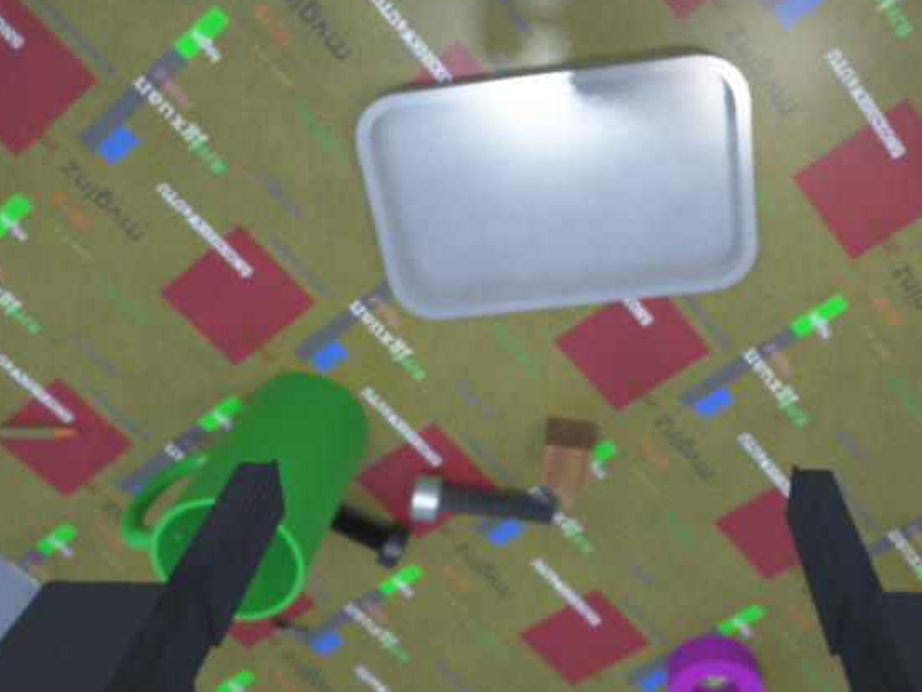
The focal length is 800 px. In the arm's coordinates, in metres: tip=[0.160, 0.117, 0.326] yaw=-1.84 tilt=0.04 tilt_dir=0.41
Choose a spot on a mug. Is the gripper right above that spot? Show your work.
Mug: pixel (312, 476)
Where the gripper would land: (580, 121)
Gap right in the picture ≈ -0.125 m
Gap up in the picture ≈ -0.160 m
Picture right, in the arm's axes = (cos(yaw), sin(yaw)) = (cos(-1.84), sin(-1.84)) = (-0.266, -0.964)
Picture up, in the arm's axes = (-sin(yaw), cos(yaw)) = (0.964, -0.266)
Move = gap right * picture right + gap up * picture up = -0.125 * (-0.266, -0.964) + (-0.160) * (0.964, -0.266) = (-0.121, 0.163) m
Goal = tip + move = (0.160, 0.117) + (-0.121, 0.163) = (0.039, 0.280) m
Length of the move = sqrt((-0.121)^2 + 0.163^2) = 0.203 m
Lined up (within 0.02 m)? 0.203 >= 0.02, so no
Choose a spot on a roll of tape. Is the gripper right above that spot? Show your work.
Roll of tape: pixel (712, 662)
Where the gripper would land: (580, 121)
Gap right in the picture ≈ 0.085 m
Gap up in the picture ≈ -0.331 m
Picture right, in the arm's axes = (cos(yaw), sin(yaw)) = (cos(-1.84), sin(-1.84)) = (-0.266, -0.964)
Picture up, in the arm's axes = (-sin(yaw), cos(yaw)) = (0.964, -0.266)
Move = gap right * picture right + gap up * picture up = 0.085 * (-0.266, -0.964) + (-0.331) * (0.964, -0.266) = (-0.342, 0.006) m
Goal = tip + move = (0.160, 0.117) + (-0.342, 0.006) = (-0.182, 0.123) m
Length of the move = sqrt((-0.342)^2 + 0.006^2) = 0.342 m
Lined up (within 0.02 m)? 0.342 >= 0.02, so no
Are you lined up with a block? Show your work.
Block: pixel (567, 454)
Where the gripper would land: (580, 121)
Gap right in the picture ≈ -0.004 m
Gap up in the picture ≈ -0.175 m
Picture right, in the arm's axes = (cos(yaw), sin(yaw)) = (cos(-1.84), sin(-1.84)) = (-0.266, -0.964)
Picture up, in the arm's axes = (-sin(yaw), cos(yaw)) = (0.964, -0.266)
Move = gap right * picture right + gap up * picture up = -0.004 * (-0.266, -0.964) + (-0.175) * (0.964, -0.266) = (-0.168, 0.050) m
Goal = tip + move = (0.160, 0.117) + (-0.168, 0.050) = (-0.008, 0.167) m
Length of the move = sqrt((-0.168)^2 + 0.050^2) = 0.175 m
Lined up (within 0.02 m)? 0.175 >= 0.02, so no
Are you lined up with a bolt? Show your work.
Bolt: pixel (462, 501)
Where the gripper would land: (580, 121)
Gap right in the picture ≈ -0.064 m
Gap up in the picture ≈ -0.217 m
Picture right, in the arm's axes = (cos(yaw), sin(yaw)) = (cos(-1.84), sin(-1.84)) = (-0.266, -0.964)
Picture up, in the arm's axes = (-sin(yaw), cos(yaw)) = (0.964, -0.266)
Move = gap right * picture right + gap up * picture up = -0.064 * (-0.266, -0.964) + (-0.217) * (0.964, -0.266) = (-0.192, 0.119) m
Goal = tip + move = (0.160, 0.117) + (-0.192, 0.119) = (-0.032, 0.236) m
Length of the move = sqrt((-0.192)^2 + 0.119^2) = 0.226 m
Lined up (within 0.02 m)? 0.226 >= 0.02, so no
